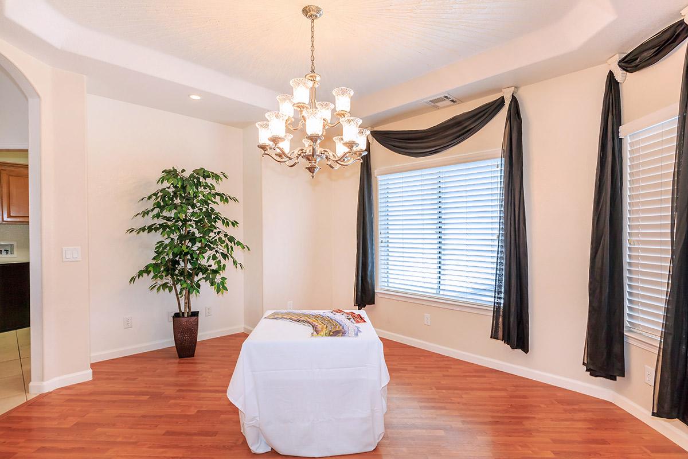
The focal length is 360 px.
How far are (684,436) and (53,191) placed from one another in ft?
16.0

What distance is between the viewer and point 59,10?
2521 mm

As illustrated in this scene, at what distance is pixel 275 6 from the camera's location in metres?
2.44

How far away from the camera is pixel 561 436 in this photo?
7.70ft

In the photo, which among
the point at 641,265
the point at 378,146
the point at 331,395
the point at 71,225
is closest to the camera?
the point at 331,395

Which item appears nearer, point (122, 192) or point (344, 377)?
point (344, 377)

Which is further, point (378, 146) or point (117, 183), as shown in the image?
point (378, 146)

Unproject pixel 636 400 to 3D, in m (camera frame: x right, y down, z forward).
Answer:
(2.13, 1.24, 2.61)

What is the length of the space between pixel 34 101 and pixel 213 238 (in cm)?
189

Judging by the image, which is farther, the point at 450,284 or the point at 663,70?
the point at 450,284

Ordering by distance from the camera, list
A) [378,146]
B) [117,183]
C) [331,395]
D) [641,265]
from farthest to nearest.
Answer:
[378,146] > [117,183] > [641,265] > [331,395]

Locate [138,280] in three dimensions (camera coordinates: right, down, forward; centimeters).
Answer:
(-226, 56, 394)

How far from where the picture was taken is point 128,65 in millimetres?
3000

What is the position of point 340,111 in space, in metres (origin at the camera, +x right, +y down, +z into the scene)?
(-0.03, -0.80, 2.41)

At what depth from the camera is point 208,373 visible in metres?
3.36

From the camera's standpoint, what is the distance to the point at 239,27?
271 cm

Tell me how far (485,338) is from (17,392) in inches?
163

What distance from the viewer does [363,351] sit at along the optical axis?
2.10m

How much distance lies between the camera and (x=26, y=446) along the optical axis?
222 cm

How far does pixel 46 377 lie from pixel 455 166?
421 cm

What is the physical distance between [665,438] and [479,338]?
150 centimetres

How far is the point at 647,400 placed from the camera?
2504 mm

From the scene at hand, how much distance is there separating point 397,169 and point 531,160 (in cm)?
154
